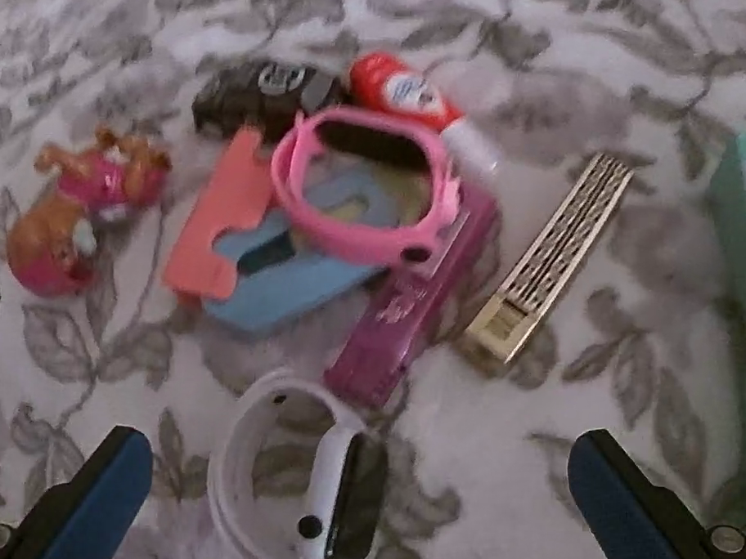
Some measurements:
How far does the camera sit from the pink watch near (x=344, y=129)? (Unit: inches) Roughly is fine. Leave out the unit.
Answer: 6
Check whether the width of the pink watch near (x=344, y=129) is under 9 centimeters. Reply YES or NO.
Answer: YES
